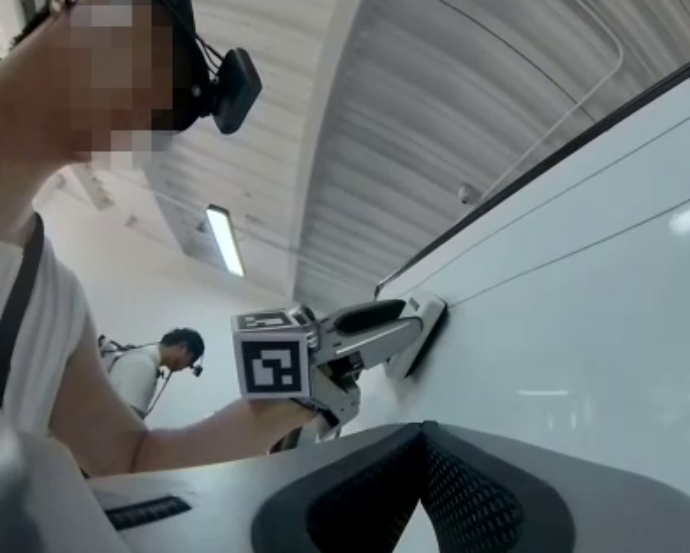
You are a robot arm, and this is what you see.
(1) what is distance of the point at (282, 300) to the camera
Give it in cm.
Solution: 420.5 cm
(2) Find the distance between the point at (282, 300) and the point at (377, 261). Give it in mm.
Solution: 1891 mm
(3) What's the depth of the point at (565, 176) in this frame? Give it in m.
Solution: 0.219 m
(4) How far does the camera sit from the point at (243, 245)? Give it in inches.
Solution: 138.6 in
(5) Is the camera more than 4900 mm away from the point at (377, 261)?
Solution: Nope
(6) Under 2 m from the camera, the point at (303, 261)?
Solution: Nope
